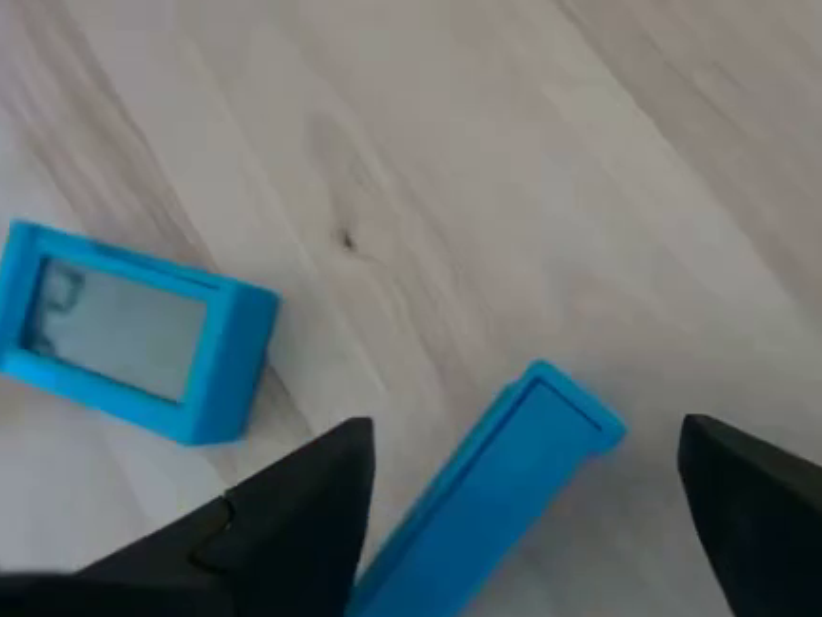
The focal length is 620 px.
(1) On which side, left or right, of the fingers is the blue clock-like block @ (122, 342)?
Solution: Left
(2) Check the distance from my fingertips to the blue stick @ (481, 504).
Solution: Around 2.3 cm
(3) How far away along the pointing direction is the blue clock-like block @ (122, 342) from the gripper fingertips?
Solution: Around 3.0 cm
